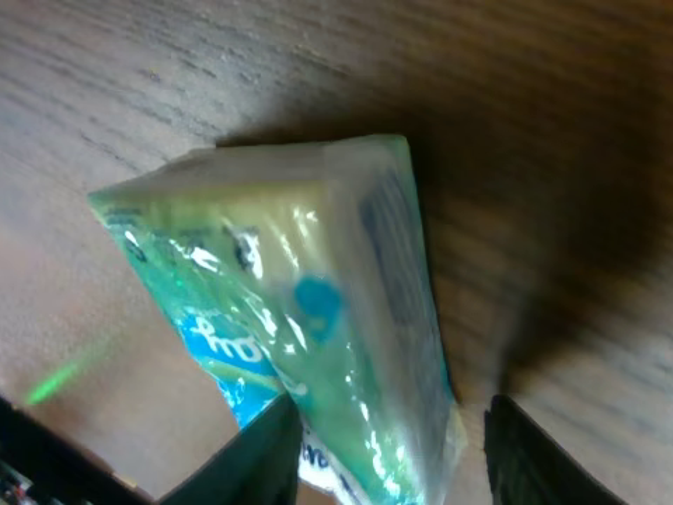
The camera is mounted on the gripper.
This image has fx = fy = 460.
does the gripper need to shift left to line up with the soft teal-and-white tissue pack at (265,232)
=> yep
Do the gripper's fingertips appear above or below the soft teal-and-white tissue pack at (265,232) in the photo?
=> below
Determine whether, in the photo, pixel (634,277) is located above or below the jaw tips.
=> above
